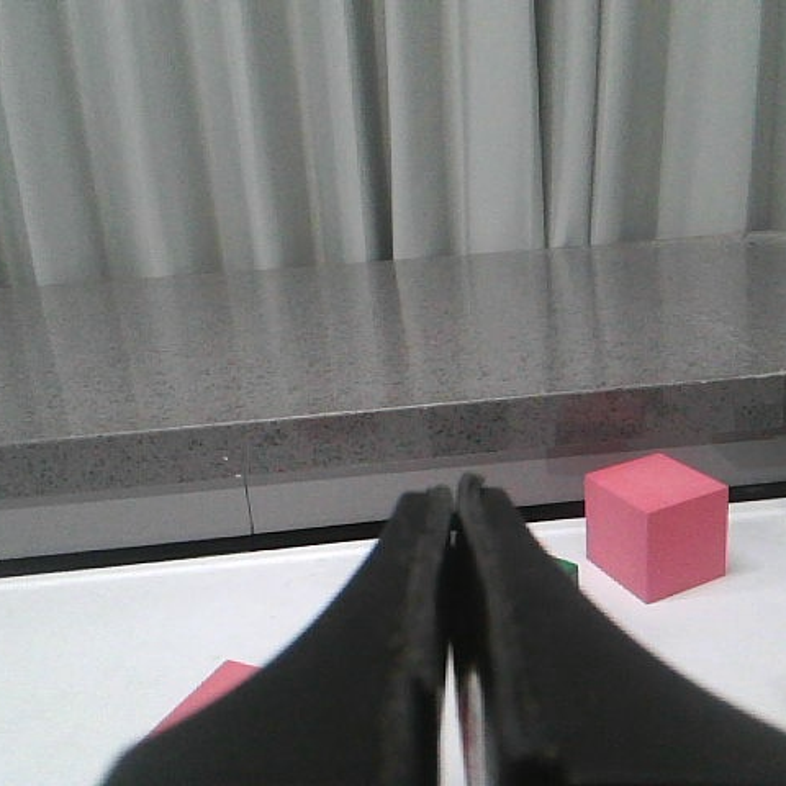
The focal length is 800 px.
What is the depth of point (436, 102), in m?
1.11
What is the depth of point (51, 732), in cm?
40.1
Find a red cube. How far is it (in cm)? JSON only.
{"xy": [655, 511], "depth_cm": 45.2}
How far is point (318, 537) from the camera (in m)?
0.56
